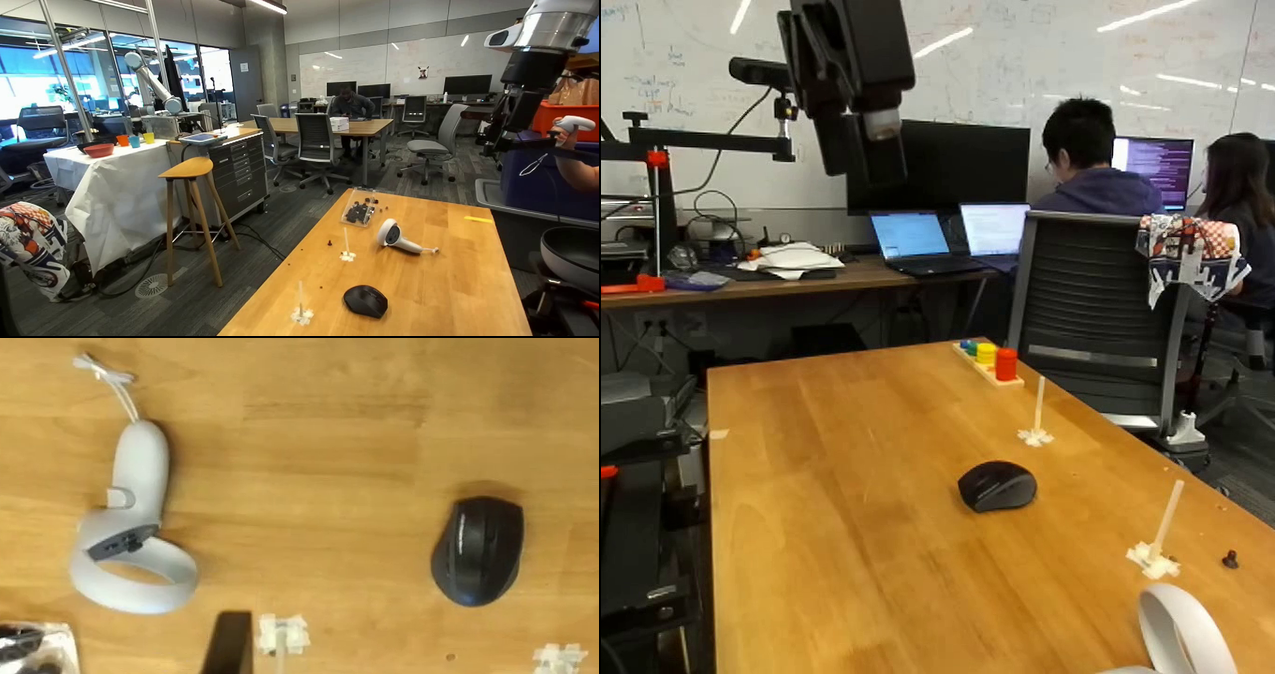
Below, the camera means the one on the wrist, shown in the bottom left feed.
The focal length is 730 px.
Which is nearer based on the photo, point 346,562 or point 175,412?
point 175,412

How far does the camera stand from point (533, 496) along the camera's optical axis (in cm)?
57.3

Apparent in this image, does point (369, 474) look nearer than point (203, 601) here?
Yes

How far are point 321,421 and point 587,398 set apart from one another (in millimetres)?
194

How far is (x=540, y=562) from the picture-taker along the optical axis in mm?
603

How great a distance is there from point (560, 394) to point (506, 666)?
260 mm

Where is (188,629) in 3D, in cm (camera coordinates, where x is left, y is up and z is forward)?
(9.8, -10.9, 63.9)

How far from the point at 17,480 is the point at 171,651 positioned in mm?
201

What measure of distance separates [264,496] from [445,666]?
0.783 ft

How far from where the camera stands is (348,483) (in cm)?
56.8

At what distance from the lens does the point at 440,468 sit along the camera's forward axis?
1.843 feet

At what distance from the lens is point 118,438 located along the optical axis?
0.539 metres

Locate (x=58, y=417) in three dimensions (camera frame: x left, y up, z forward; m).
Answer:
(0.177, 0.065, 0.544)

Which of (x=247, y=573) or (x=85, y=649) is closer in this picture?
(x=247, y=573)

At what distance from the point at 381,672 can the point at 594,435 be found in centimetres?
27.6

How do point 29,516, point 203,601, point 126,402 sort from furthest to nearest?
point 203,601 → point 29,516 → point 126,402

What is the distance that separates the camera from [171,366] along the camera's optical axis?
1.722 feet

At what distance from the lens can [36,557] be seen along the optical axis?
604 mm

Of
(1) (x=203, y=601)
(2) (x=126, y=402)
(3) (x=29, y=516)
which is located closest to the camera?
(2) (x=126, y=402)

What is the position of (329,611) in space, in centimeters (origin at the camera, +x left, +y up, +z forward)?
(-2.6, -9.2, 62.9)

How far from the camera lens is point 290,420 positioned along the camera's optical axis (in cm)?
54.4

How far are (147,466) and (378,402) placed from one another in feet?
0.572

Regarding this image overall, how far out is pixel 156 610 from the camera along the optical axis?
529 millimetres
